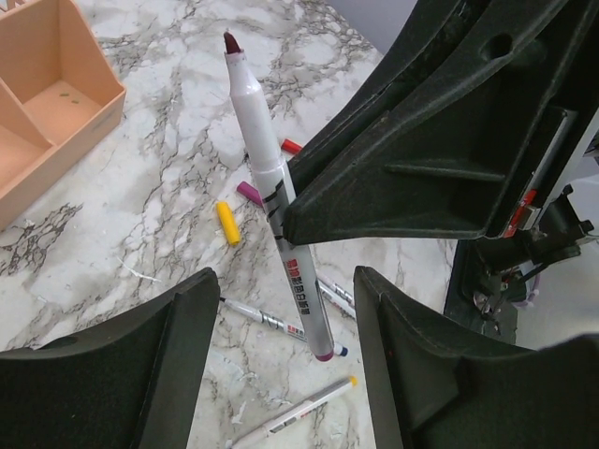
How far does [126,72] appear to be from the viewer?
36.7 cm

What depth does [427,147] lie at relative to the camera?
119 mm

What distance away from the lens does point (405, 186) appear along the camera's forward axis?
0.122 m

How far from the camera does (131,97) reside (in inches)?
14.07

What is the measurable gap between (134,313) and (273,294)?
0.256 m

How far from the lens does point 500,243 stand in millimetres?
501

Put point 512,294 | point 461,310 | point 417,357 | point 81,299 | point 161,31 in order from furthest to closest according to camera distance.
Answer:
point 512,294 > point 461,310 > point 161,31 > point 81,299 > point 417,357

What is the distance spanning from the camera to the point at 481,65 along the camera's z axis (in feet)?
0.337

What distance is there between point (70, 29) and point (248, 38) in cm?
25.1

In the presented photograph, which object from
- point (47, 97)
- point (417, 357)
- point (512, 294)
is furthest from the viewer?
point (512, 294)

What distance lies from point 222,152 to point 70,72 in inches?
5.80

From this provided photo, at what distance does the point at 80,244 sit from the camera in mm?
281

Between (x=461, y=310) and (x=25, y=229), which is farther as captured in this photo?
(x=461, y=310)

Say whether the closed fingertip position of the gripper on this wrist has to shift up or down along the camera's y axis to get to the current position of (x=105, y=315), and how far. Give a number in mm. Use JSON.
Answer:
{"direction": "down", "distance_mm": 45}

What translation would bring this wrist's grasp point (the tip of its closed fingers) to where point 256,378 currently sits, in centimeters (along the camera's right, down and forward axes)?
(-3.2, 10.7, 15.8)

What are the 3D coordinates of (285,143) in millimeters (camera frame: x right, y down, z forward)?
(-20, -100, 428)

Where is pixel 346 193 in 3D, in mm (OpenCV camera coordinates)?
(13, -11, 110)

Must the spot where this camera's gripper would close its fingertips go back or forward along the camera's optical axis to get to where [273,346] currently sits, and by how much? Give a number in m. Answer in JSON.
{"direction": "forward", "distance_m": 0.177}

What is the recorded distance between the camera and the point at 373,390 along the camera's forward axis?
0.364 feet

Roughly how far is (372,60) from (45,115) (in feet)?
1.664

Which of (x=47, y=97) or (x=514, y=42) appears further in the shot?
(x=47, y=97)

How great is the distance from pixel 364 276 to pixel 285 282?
235 mm

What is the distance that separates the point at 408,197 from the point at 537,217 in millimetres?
54

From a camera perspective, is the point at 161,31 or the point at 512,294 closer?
the point at 161,31

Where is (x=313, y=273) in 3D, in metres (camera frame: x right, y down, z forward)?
(0.003, 0.015, 0.126)

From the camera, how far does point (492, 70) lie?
0.103 m

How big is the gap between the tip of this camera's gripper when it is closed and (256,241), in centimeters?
21.6
